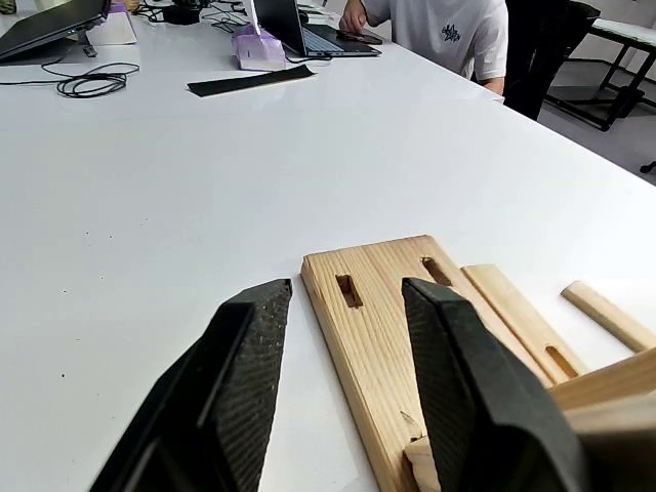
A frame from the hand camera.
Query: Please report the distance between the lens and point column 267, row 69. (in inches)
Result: 26.0
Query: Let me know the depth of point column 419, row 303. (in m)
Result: 0.080
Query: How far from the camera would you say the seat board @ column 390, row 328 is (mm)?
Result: 230
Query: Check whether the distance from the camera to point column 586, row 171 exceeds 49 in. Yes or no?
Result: no
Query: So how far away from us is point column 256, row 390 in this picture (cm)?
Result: 6.9
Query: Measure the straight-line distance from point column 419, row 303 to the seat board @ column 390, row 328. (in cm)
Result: 15.5
